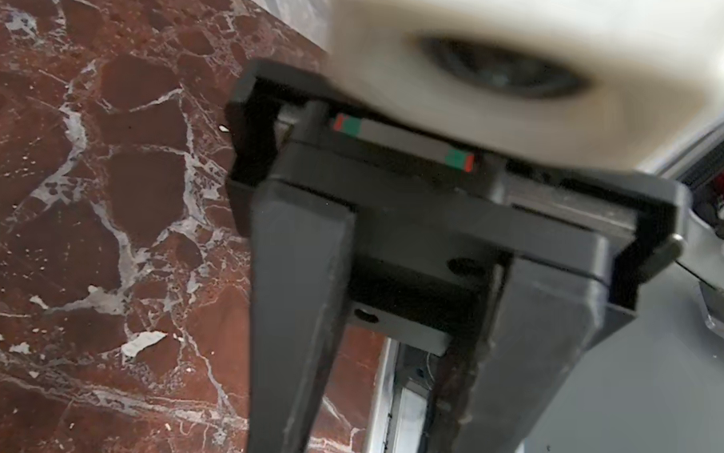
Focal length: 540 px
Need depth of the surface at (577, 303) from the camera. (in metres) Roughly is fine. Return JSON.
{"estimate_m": 0.10}
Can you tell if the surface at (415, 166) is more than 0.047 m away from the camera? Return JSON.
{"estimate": true}
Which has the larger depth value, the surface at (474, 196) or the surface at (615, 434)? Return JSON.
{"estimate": "surface at (615, 434)"}
